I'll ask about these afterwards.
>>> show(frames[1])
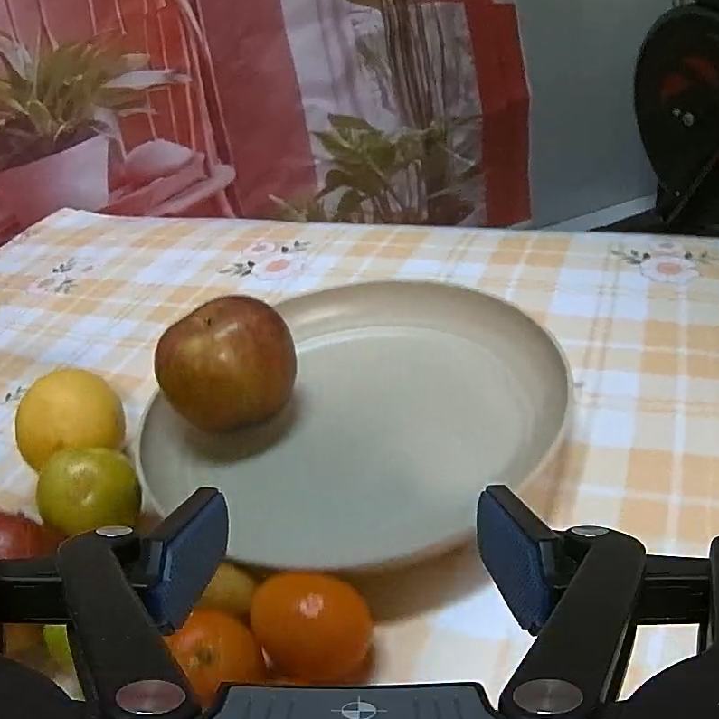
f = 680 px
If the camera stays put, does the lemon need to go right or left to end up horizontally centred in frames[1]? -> right
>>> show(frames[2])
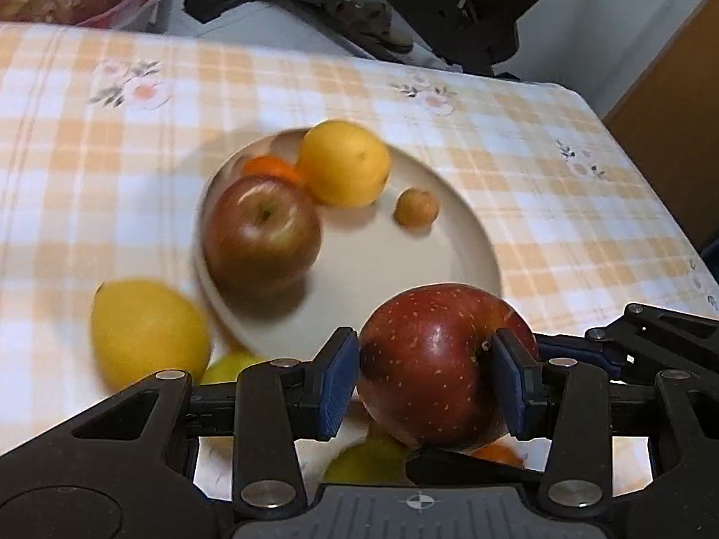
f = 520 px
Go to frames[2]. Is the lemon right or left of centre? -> left
